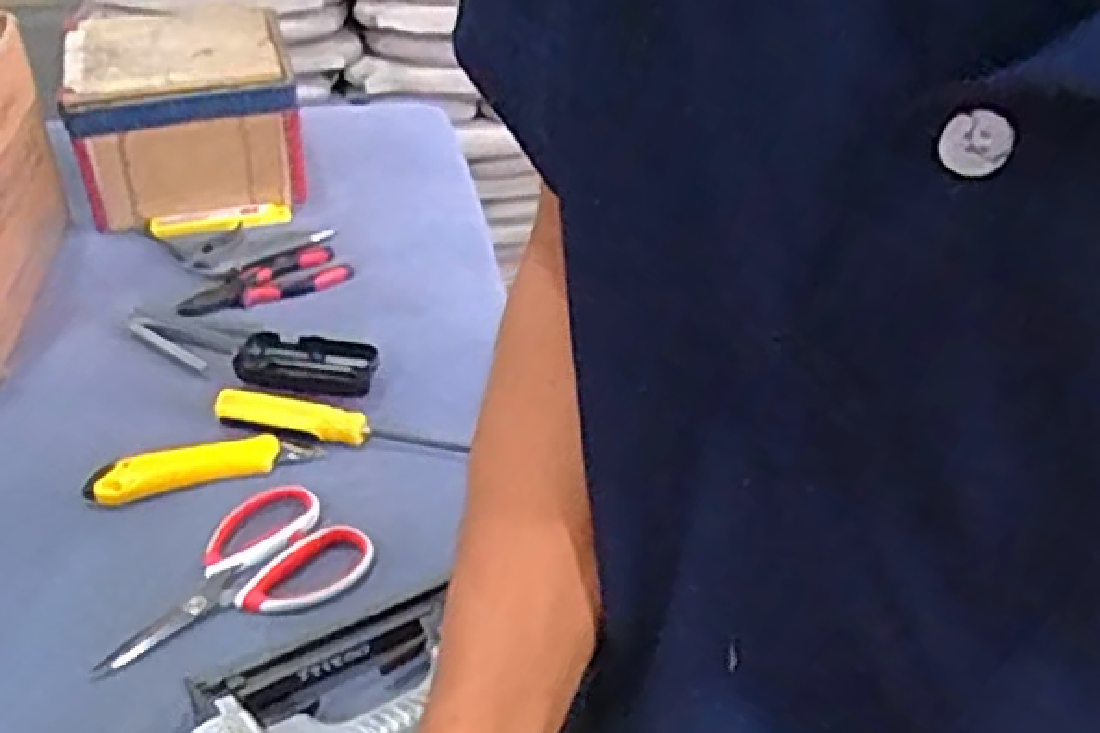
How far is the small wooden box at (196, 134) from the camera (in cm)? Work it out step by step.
Endpoints: (59, 115), (300, 115)
Actual span ≈ 23.9 cm
Apparent span = 300 − 59 = 241 px
Focal length ≈ 1060 px
Distance = focal length × actual span ÷ apparent span = 1060 × 23.9 ÷ 241 = 105.1 cm
